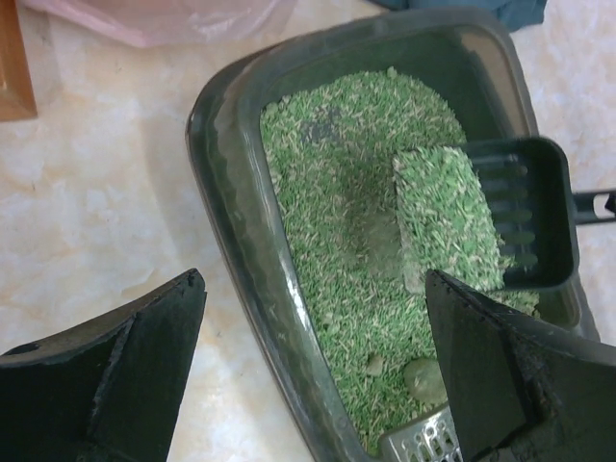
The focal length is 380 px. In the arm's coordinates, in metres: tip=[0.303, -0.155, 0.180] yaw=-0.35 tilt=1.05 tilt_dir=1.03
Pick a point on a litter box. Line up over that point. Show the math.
Litter box: pixel (456, 48)
Going straight down, the gripper lands at: (279, 283)
Error right in the picture: about 0.138 m
Error up in the picture: about 0.178 m
Picture right, in the arm's axes = (cos(yaw), sin(yaw)) = (cos(-0.35), sin(-0.35)) = (0.939, -0.343)
Picture up, in the arm's axes = (-sin(yaw), cos(yaw)) = (0.343, 0.939)
Move = error right * picture right + error up * picture up = 0.138 * (0.939, -0.343) + 0.178 * (0.343, 0.939) = (0.191, 0.120) m
Target = tip + move = (0.303, -0.155) + (0.191, 0.120) = (0.494, -0.035) m
Length of the move = sqrt(0.191^2 + 0.120^2) = 0.226 m
Lined up before the move (within 0.02 m)? 0.226 >= 0.02, so no
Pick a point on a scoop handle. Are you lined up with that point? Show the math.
Scoop handle: pixel (584, 199)
Going straight down, the gripper lands at: (279, 283)
Error right in the picture: about 0.191 m
Error up in the picture: about 0.052 m
Picture right, in the arm's axes = (cos(yaw), sin(yaw)) = (cos(-0.35), sin(-0.35)) = (0.939, -0.343)
Picture up, in the arm's axes = (-sin(yaw), cos(yaw)) = (0.343, 0.939)
Move = error right * picture right + error up * picture up = 0.191 * (0.939, -0.343) + 0.052 * (0.343, 0.939) = (0.197, -0.017) m
Target = tip + move = (0.303, -0.155) + (0.197, -0.017) = (0.500, -0.172) m
Length of the move = sqrt(0.197^2 + (-0.017)^2) = 0.198 m
Lined up (within 0.02 m)? 0.198 >= 0.02, so no
